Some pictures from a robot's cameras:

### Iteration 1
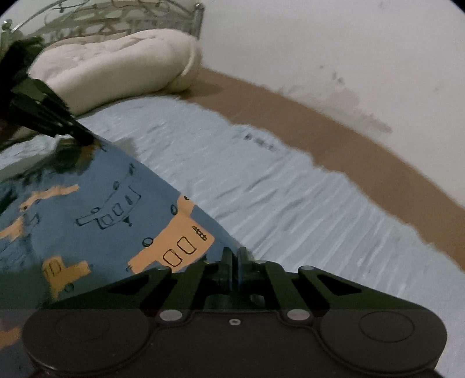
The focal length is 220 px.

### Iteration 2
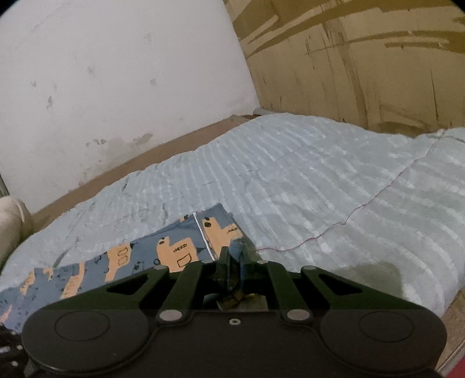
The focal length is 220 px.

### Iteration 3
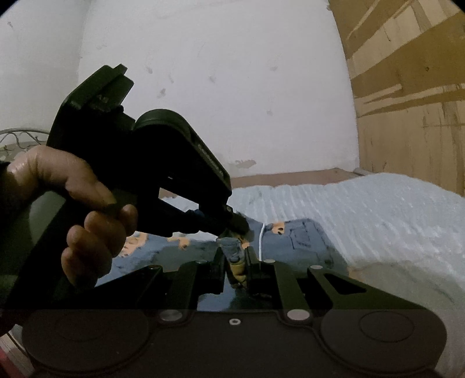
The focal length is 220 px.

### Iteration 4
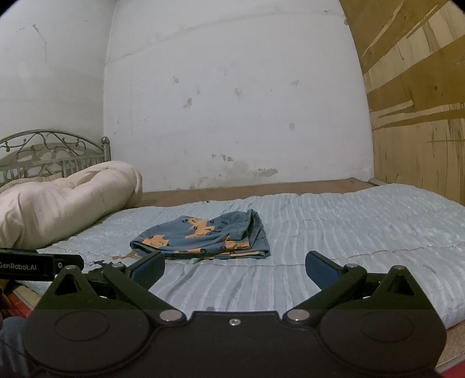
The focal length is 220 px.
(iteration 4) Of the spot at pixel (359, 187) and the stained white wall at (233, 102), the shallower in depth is the spot at pixel (359, 187).
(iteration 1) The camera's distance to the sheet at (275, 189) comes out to 32.6 cm.
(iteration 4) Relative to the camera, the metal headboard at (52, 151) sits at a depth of 120.6 cm.
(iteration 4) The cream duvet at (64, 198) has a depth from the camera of 57.4 cm.
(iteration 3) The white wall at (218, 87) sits 138.9 cm from the camera.
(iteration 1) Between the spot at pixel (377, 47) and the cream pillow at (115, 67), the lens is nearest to the cream pillow at (115, 67).
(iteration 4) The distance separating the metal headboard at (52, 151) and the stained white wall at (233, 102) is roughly 147.6 cm.
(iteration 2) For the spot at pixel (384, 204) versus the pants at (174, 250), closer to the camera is the spot at pixel (384, 204).
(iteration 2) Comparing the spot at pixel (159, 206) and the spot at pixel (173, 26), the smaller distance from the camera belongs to the spot at pixel (159, 206).
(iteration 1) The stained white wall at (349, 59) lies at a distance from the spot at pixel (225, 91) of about 67.2 cm.
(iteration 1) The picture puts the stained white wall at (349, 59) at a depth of 82.3 cm.
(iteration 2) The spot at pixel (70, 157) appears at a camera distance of 123.0 cm.
